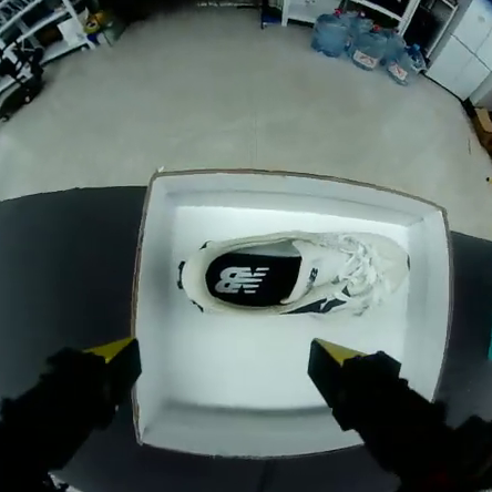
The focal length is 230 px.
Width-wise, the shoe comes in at 0.07 metres.
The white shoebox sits 0.29 metres from the camera.
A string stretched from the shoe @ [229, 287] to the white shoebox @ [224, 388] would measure 0.15 metres.
